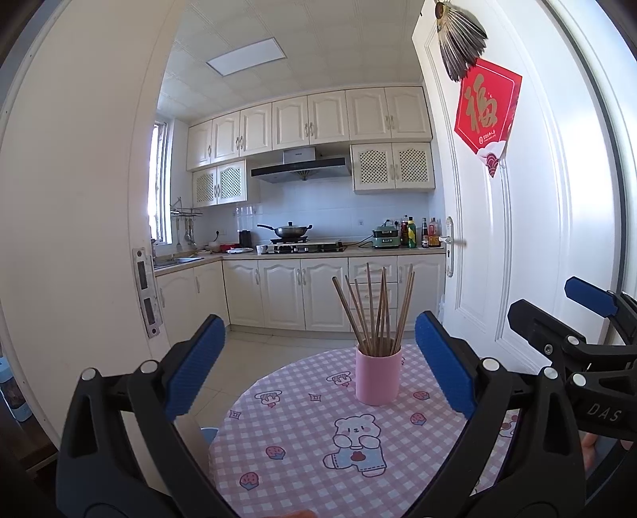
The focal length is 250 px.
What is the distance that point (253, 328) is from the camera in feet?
7.360

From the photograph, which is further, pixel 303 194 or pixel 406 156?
pixel 303 194

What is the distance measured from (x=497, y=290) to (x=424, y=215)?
72.36 inches

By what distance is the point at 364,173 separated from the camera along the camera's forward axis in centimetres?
213.5

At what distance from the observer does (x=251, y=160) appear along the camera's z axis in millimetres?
2359

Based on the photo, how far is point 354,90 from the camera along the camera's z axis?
6.443 ft

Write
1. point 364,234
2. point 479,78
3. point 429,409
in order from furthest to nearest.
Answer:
point 364,234, point 479,78, point 429,409

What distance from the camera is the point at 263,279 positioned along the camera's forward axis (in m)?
2.153

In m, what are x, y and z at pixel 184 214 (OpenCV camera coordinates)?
(-1.481, -0.337, 2.379)

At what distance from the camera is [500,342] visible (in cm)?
53.6

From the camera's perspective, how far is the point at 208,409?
3.599 ft

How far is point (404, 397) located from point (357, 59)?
2.120m

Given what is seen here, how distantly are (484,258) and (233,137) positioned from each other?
2.427 meters

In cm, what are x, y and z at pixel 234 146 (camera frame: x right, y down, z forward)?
(-88.2, -101.0, 226.6)

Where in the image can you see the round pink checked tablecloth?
(302, 458)

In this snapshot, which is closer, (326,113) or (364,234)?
(326,113)

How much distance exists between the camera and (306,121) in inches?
82.29

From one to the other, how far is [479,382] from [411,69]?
2306 mm
